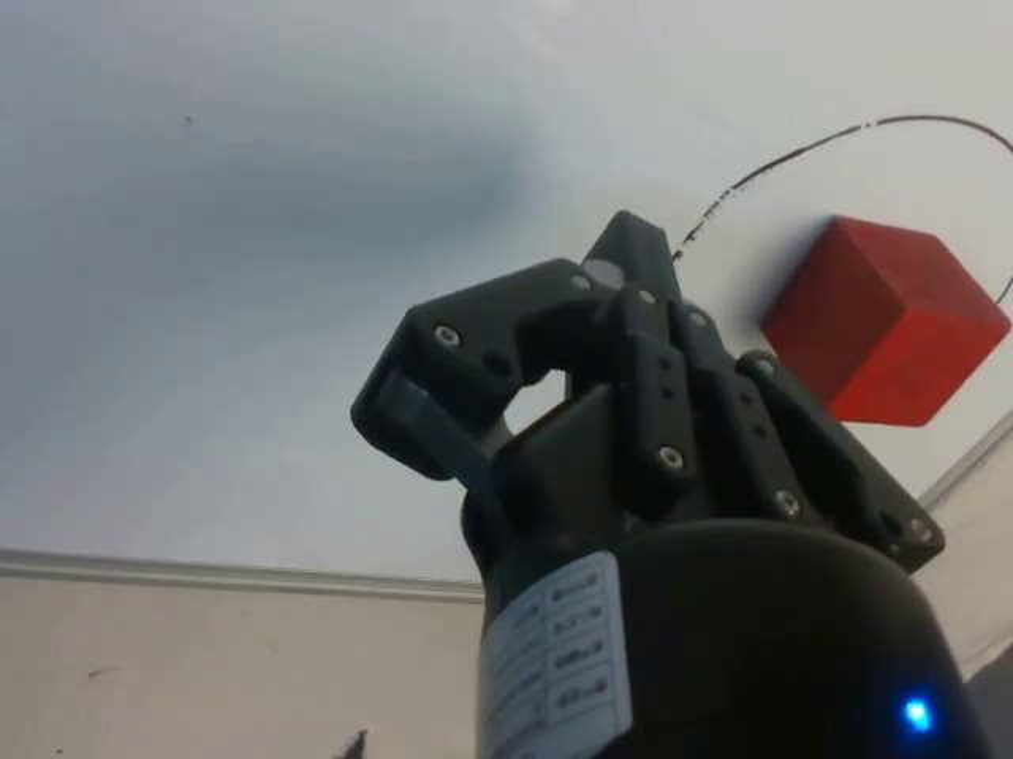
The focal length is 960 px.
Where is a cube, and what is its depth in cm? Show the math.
Position in the image: (884, 323)
Edges: (807, 249), (952, 393)
Apparent size = √((952 − 807)² + (393 − 249)²) = 204 px
Actual size ≈ 7.1 cm
Distance from the camera = focal length × actual size ÷ apparent size = 960 × 7.1 ÷ 204 = 33.4 cm
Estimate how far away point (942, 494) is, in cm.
49.4
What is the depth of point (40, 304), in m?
0.295
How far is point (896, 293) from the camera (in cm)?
30.4
